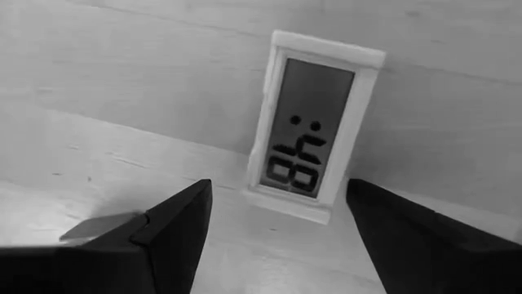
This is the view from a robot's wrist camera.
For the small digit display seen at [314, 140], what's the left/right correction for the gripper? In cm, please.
It comes to 0.8 centimeters right.

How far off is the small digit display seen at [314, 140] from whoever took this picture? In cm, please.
9.0 centimeters.

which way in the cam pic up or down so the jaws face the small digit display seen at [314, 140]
Go up.

